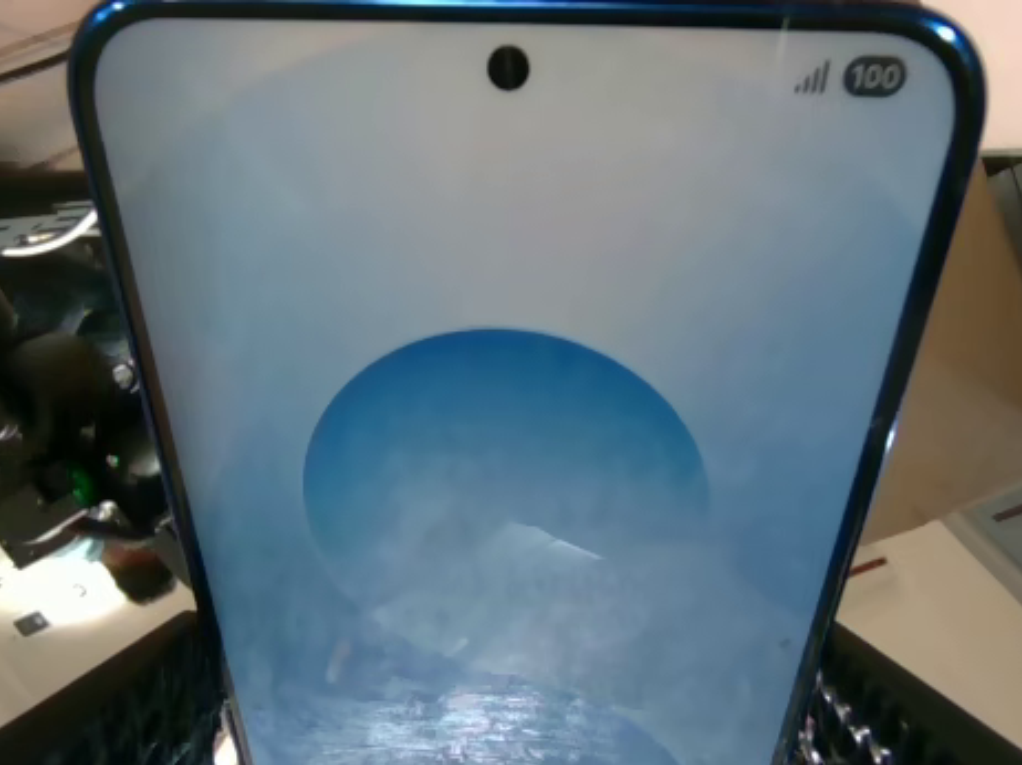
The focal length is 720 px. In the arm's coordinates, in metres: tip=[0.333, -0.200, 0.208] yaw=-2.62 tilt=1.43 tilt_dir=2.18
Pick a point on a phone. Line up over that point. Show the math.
Phone: at (532, 239)
Going straight down, the gripper lands at: (506, 653)
Gap right in the picture ≈ 0.029 m
Gap up in the picture ≈ 0.011 m
Picture right, in the arm's axes = (cos(yaw), sin(yaw)) = (cos(-2.62), sin(-2.62)) = (-0.867, -0.498)
Picture up, in the arm's axes = (-sin(yaw), cos(yaw)) = (0.498, -0.867)
Move = gap right × picture right + gap up × picture up = 0.029 × (-0.867, -0.498) + 0.011 × (0.498, -0.867) = (-0.020, -0.024) m
New position = tip + move = (0.333, -0.200) + (-0.020, -0.024) = (0.313, -0.224) m
Distance to move = √((-0.020)² + (-0.024)²) = 0.031 m
Lined up to begin with (within 0.02 m)? 0.031 ≥ 0.02, so no
